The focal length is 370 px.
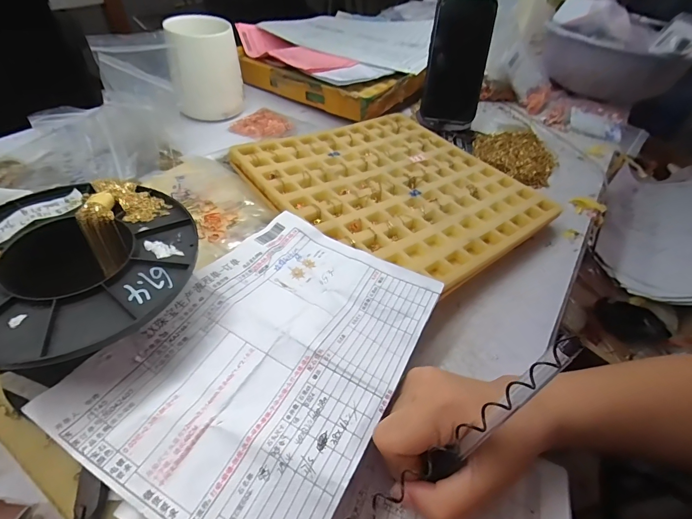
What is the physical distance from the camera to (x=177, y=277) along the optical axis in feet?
0.65

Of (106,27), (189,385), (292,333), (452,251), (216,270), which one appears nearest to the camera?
(189,385)

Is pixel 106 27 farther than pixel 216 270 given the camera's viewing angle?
Yes

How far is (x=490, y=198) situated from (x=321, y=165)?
19.0cm

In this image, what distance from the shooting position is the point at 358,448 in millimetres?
185

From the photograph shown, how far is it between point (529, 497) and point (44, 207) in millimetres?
341

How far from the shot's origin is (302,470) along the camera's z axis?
17.5cm

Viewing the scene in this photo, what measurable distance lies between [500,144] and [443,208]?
212mm

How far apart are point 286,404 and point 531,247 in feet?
1.01

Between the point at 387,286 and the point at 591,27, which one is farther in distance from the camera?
the point at 591,27

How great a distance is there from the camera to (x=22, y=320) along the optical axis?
16.9 centimetres

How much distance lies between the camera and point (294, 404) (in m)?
0.20

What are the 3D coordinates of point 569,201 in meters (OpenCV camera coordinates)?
(0.273, -0.071, 0.445)

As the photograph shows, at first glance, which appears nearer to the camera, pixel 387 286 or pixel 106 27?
pixel 387 286

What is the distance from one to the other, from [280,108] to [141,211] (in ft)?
1.22

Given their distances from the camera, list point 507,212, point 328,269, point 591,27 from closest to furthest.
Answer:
point 328,269 < point 507,212 < point 591,27

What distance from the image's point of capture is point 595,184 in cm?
48.1

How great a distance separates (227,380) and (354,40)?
25.99 inches

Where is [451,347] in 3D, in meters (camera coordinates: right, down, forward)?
(0.084, 0.070, 0.290)

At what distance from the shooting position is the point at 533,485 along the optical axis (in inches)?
8.86

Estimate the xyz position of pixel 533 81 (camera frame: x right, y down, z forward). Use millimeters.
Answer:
(328, -310, 637)

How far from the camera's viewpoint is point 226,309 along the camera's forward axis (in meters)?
0.23

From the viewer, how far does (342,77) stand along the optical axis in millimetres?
517
